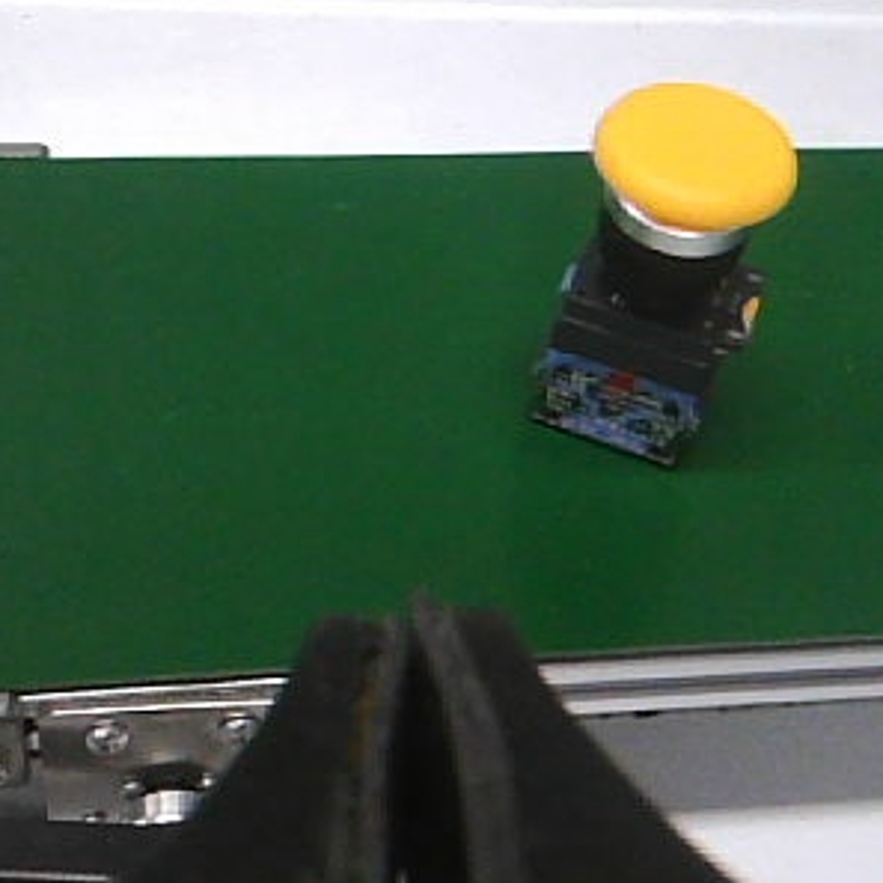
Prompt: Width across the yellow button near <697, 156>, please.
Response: 1.5 inches

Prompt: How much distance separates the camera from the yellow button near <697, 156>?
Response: 10.6 inches

